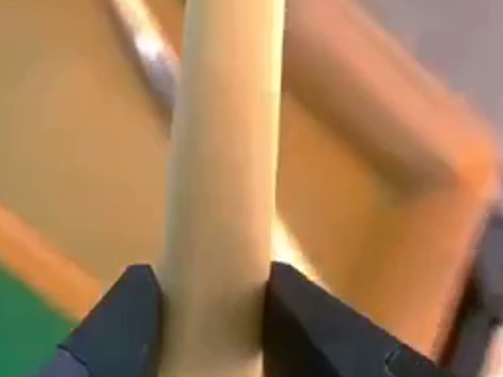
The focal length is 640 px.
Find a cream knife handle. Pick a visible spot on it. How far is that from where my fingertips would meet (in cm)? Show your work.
Where the fingertips would meet: at (226, 303), depth ≈ 10.9 cm
Cream knife handle: at (224, 156), depth ≈ 9.3 cm
Forward = object depth - fingertip depth = 9.3 - 10.9 = -1.6 cm
Right of the fingertips ≈ -0.2 cm
Down from the fingertips ≈ -2.4 cm
Distance = √(forward² + right² + down²) = √((-1.6)² + (-0.2)² + (-2.4)²) = 2.9 cm
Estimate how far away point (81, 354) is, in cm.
7.3
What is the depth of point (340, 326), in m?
0.081
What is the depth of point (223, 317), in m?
0.094
